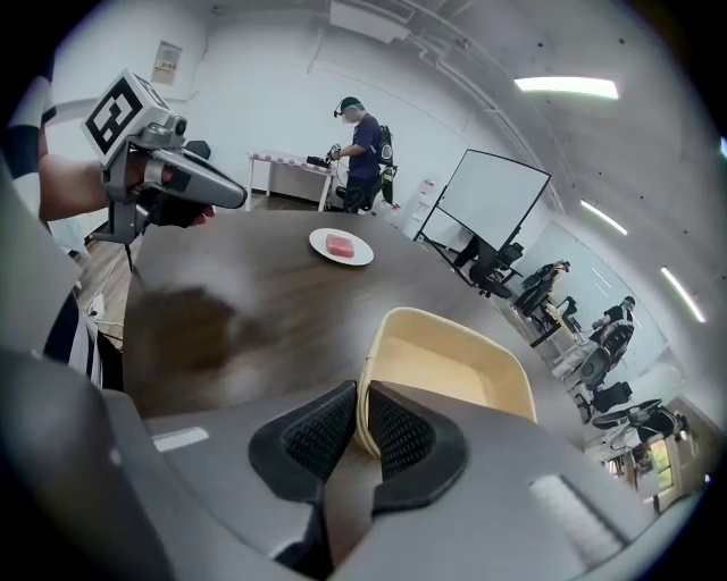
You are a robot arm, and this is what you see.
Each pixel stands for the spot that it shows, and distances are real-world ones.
Give an estimate of the distance between point 361,142 and point 265,346.
=> 1.98 m
If you measured straight from point 242,163 to point 429,140 with a ruler, what would you get?
=> 3.01 m
distance camera the container
=> 0.15 m
